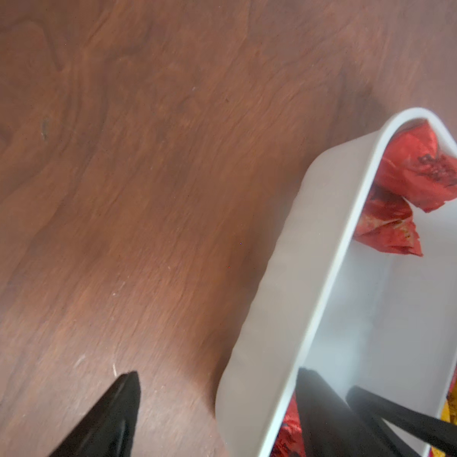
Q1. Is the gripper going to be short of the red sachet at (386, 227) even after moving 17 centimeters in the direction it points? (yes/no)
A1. no

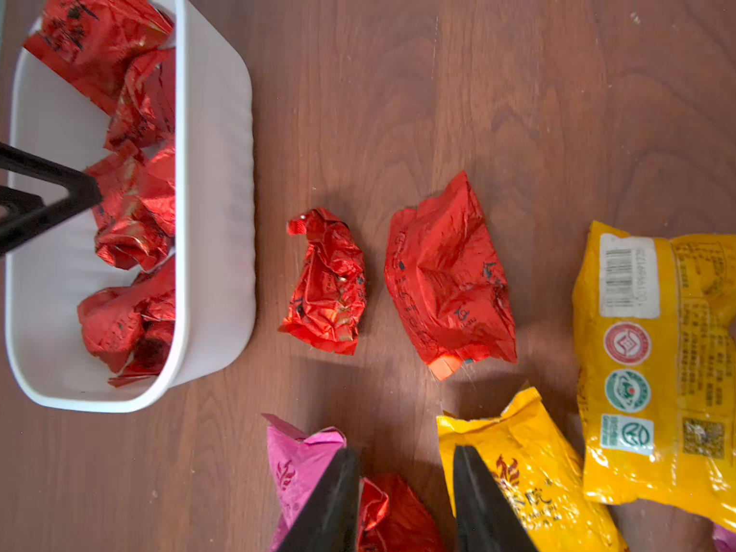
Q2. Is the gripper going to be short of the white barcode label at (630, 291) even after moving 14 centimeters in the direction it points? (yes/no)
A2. no

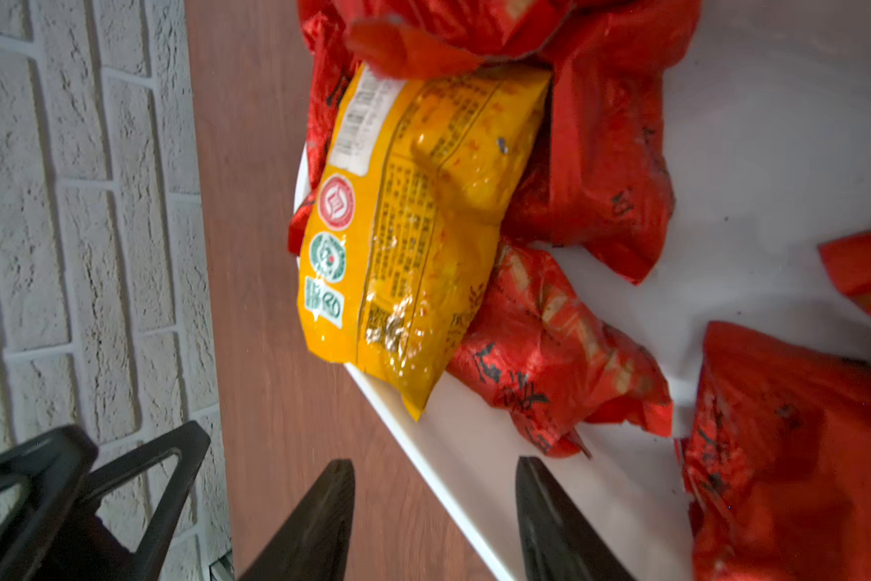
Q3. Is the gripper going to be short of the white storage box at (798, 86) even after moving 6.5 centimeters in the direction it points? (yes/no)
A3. no

